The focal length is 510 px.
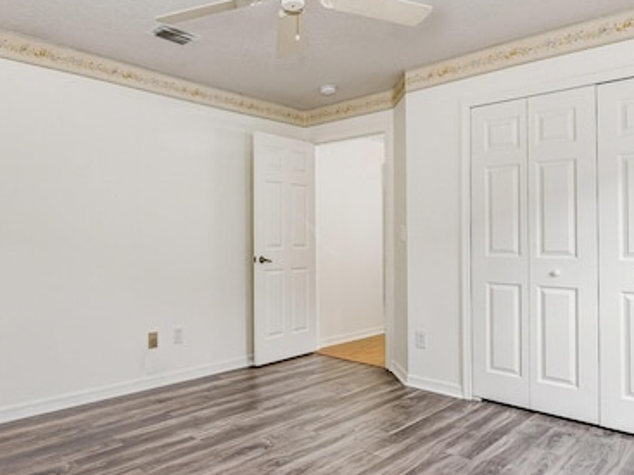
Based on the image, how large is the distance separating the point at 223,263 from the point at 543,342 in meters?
2.47

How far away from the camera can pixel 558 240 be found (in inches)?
134

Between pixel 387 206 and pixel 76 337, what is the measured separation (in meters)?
2.76

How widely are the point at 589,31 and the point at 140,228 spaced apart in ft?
10.6

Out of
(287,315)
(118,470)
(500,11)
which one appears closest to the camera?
(118,470)

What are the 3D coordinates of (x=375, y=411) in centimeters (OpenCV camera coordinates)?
(37, 115, 345)

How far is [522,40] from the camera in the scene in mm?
3522

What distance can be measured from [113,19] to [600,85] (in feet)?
9.61

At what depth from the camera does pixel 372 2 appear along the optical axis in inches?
85.5

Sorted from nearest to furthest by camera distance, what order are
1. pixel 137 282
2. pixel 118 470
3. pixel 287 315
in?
pixel 118 470 < pixel 137 282 < pixel 287 315

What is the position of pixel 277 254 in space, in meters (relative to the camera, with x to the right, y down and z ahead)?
(-0.39, 0.16, 4.68)

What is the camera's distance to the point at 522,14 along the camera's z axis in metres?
3.12

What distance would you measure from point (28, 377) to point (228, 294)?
1755 millimetres

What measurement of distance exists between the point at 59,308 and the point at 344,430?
2025mm

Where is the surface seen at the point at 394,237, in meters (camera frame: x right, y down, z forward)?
(0.64, 0.00, 4.47)

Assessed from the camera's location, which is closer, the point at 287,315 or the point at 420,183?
the point at 420,183

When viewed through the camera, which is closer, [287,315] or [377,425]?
[377,425]

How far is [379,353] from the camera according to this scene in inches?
204

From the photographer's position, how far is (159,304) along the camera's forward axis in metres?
3.88

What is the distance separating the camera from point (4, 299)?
2.99 meters

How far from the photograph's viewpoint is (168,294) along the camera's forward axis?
394 cm

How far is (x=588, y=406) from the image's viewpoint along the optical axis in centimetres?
333

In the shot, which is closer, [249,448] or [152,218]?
[249,448]
